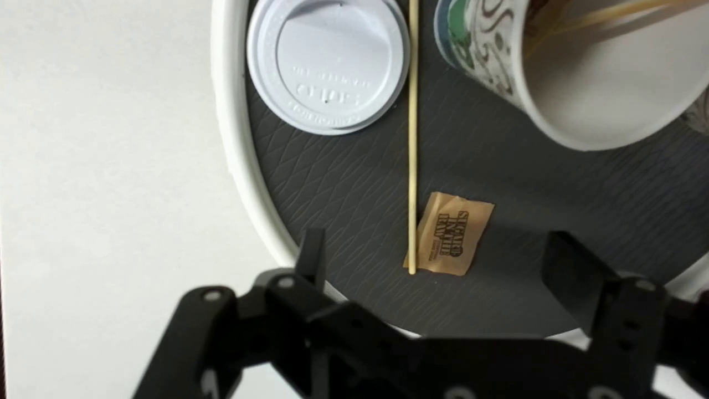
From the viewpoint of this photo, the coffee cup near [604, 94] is 17.3 cm away.
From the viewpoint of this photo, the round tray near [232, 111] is 23.1 cm away.
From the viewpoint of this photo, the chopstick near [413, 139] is 25.7 cm away.
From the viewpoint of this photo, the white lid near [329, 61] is 21.6 cm away.
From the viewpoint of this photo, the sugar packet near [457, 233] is 28.8 cm away.
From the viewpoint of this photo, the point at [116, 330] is 30.1 cm away.
